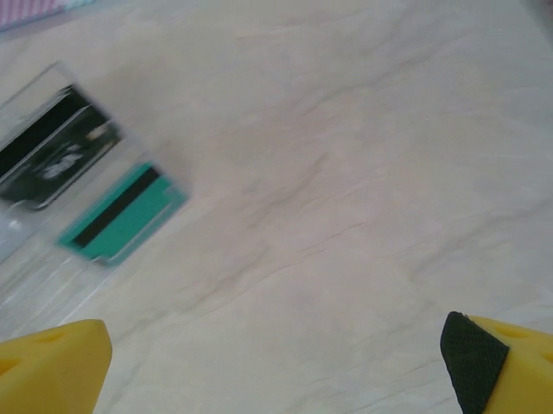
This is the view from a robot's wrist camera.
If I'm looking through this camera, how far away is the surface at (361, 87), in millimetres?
322
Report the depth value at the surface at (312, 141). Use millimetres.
311
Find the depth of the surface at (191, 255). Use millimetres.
291
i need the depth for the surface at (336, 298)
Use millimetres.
272
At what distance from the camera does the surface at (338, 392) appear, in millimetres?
254
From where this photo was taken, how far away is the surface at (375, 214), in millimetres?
288
